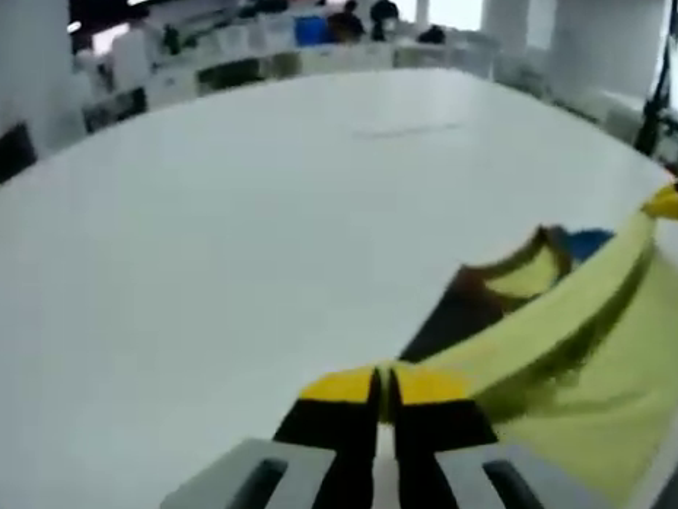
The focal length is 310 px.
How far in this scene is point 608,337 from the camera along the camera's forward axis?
0.538ft

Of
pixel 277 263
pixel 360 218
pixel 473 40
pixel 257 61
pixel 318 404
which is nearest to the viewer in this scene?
pixel 318 404

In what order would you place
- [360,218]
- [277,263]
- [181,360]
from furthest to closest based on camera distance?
[360,218], [277,263], [181,360]

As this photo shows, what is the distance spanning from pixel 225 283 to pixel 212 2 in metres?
6.326

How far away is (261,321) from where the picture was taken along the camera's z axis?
0.738 feet

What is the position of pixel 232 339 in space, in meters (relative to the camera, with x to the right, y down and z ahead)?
(-0.079, 0.062, 0.213)

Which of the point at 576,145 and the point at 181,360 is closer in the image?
the point at 181,360

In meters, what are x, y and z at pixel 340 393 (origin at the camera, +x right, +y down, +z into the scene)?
(-0.001, 0.044, 0.091)

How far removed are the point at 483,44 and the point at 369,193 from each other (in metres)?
2.745

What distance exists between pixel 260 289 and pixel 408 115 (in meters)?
0.477

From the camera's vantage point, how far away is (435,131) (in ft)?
1.626

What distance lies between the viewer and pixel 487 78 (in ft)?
6.763

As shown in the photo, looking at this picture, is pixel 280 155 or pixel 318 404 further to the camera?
pixel 280 155

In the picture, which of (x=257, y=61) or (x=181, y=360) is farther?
(x=257, y=61)

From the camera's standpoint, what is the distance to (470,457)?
0.056m

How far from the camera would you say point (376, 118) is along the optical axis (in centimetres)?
54.3

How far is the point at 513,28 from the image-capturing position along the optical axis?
280.9cm

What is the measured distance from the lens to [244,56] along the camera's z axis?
1832 mm

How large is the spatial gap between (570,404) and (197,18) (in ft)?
21.312

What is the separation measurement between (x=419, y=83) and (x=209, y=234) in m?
0.792

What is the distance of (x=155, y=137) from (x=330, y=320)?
0.601 metres

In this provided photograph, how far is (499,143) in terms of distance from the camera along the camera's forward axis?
0.463 metres

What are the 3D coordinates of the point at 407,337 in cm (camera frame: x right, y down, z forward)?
(4.7, 5.9, 20.9)
